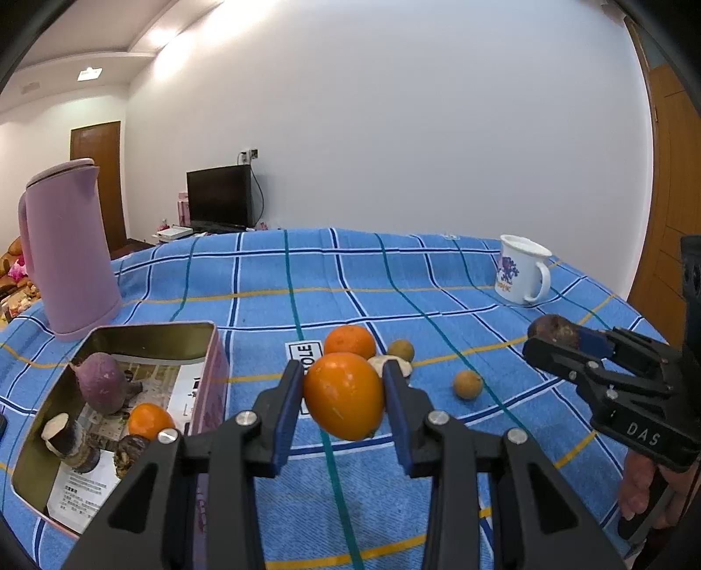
Q1. distance from camera to the small brown fruit located at x=468, y=385? Measure in m. Answer in a sentence.
A1. Measured from the camera, the small brown fruit located at x=468, y=385 is 0.202 meters away.

Q2. does the camera sit more than 0.4 meters from the open tin box located at x=210, y=373
Yes or no?
A2. No.

Q3. Which is at less depth: the orange fruit located at x=344, y=401 or the blue checked cloth located at x=394, y=281? Answer in a sentence.
A3. Out of the orange fruit located at x=344, y=401 and the blue checked cloth located at x=394, y=281, closest to the camera is the orange fruit.

Q4. I'm trying to figure out how much farther back point x=558, y=177 is than point x=281, y=309. Any idea? Measure in m. Answer in a sentence.
A4. Measured from the camera, point x=558, y=177 sits behind point x=281, y=309 by 0.547 meters.

Q5. In the actual world, the orange fruit located at x=344, y=401 is how far from the small brown fruit located at x=468, y=385? Measure in m. Answer in a sentence.
A5. Going straight from the orange fruit located at x=344, y=401 to the small brown fruit located at x=468, y=385 covers 0.149 meters.

Q6. Let me know the depth of point x=125, y=411. Measure in m. Tell me briefly.
A6. Point x=125, y=411 appears at a camera distance of 0.158 meters.

Q7. Of point x=523, y=219 and point x=351, y=236, which is a longer way from the camera? Answer in a sentence.
A7. Of point x=523, y=219 and point x=351, y=236, the one farther from the camera is point x=523, y=219.

Q8. Where along the depth axis is point x=442, y=301, counting from the camera? Measure in m. Answer in a sentence.
A8. From where the picture was taken, point x=442, y=301 is about 0.371 meters away.

